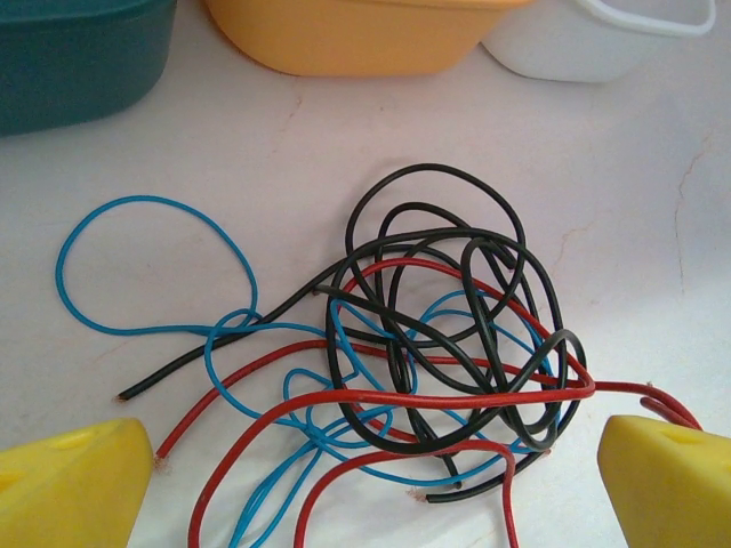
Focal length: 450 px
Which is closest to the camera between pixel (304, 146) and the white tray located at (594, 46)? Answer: Pixel (304, 146)
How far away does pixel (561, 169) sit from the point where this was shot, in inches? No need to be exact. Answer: 11 inches
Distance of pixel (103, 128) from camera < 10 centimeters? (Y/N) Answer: N
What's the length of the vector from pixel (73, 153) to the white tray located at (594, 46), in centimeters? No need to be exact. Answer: 27 centimeters
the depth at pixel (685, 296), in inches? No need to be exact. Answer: 11 inches
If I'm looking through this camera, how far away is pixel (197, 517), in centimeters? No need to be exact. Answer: 13 centimeters
